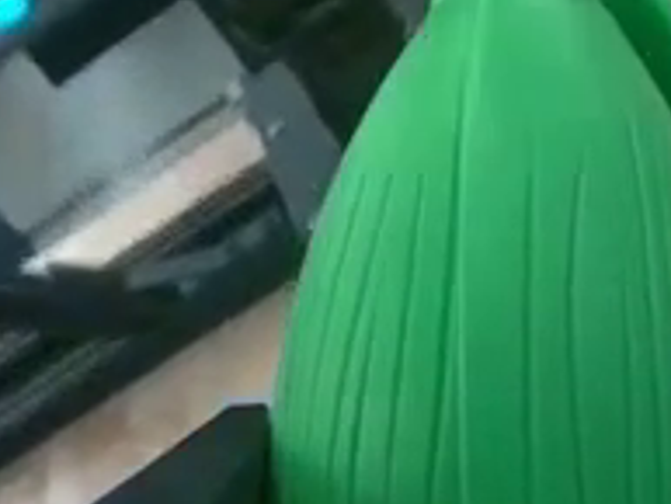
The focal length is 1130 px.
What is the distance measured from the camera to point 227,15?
456mm

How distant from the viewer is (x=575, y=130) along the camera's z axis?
8.8 centimetres

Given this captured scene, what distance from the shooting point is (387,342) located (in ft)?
0.28

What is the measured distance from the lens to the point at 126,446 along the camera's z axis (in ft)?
1.62

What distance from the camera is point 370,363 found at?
8.7 cm

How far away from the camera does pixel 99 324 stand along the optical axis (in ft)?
1.67

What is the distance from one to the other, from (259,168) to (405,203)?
0.49m

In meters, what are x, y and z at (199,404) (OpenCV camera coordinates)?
(-0.057, 0.065, 0.487)

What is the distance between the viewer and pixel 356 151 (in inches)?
3.86

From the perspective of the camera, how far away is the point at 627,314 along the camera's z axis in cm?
8.4

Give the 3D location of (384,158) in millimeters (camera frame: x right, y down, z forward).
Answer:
(4, -8, 92)

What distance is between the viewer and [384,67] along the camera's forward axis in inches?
19.06

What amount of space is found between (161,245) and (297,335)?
48.5cm

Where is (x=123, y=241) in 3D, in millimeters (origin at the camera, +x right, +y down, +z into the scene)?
(-116, -6, 637)
